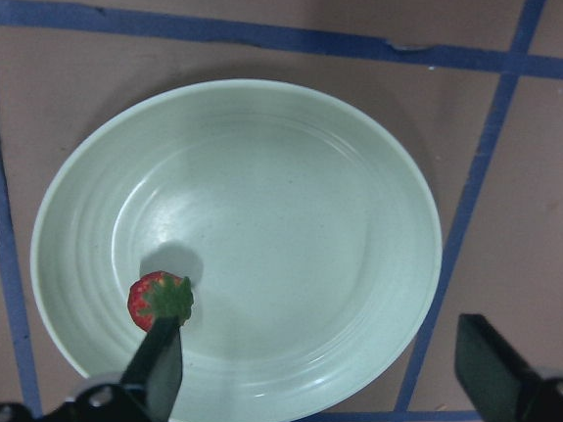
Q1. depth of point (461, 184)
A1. ~241 mm

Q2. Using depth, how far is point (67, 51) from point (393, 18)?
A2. ~141 mm

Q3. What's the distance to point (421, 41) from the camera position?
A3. ~206 mm

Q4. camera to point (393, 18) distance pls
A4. ~201 mm

